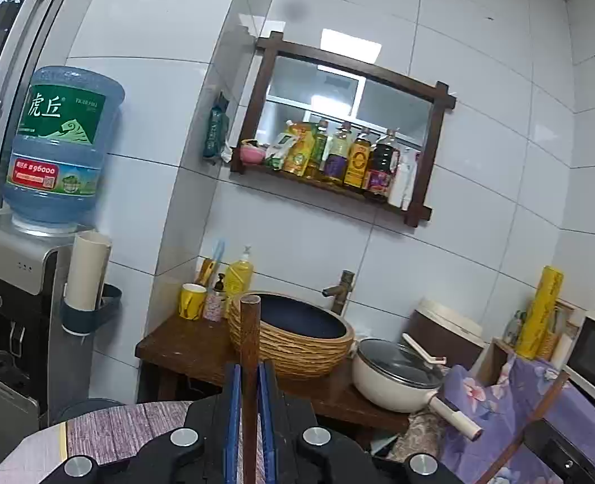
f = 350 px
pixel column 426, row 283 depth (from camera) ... 127 cm
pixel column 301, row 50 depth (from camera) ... 115 cm
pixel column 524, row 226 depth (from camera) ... 124 cm
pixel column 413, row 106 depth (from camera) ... 121 cm
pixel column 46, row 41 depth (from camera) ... 68 cm
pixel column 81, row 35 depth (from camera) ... 79 cm
